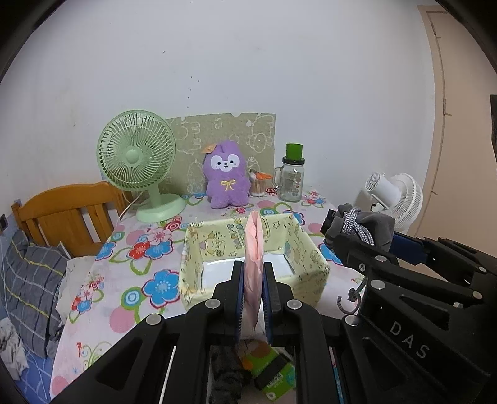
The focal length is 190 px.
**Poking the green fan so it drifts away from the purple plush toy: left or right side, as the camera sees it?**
right

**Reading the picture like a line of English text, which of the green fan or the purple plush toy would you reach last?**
the purple plush toy

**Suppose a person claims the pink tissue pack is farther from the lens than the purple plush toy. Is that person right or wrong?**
wrong

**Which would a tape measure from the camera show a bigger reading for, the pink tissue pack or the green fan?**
the green fan

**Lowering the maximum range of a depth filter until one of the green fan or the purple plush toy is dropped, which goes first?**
the purple plush toy

